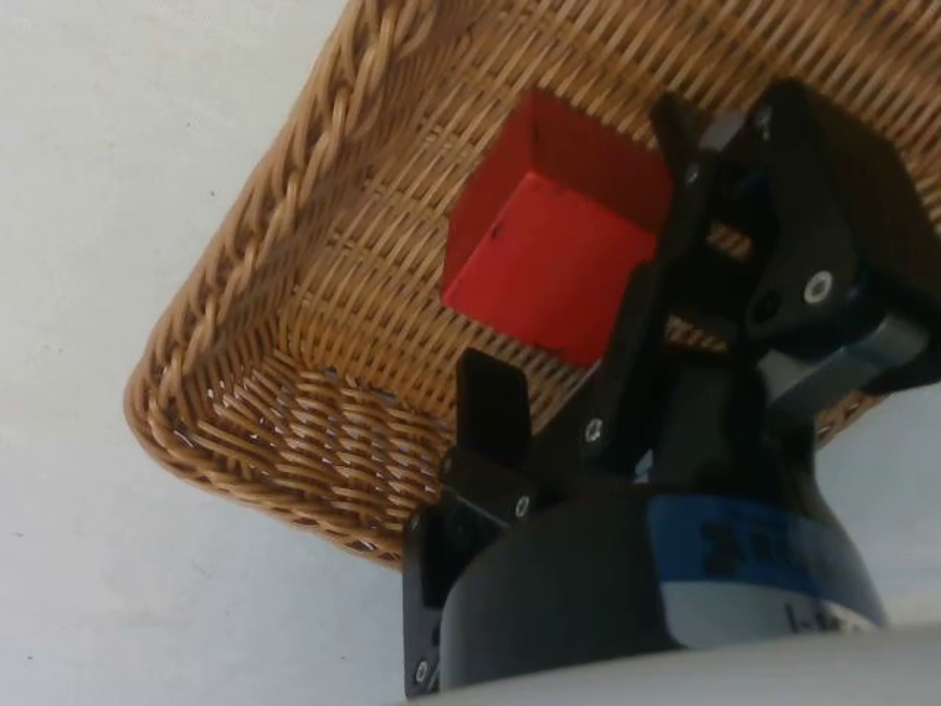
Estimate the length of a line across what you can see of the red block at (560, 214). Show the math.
True size ≈ 6.6 cm
Edge pixels: (503, 331), (604, 128)
Size in pixels = √((604 − 503)² + (331 − 128)²) = 227 px
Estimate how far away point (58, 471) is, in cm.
39.5
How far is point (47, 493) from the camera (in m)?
0.405
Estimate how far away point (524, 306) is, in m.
0.246
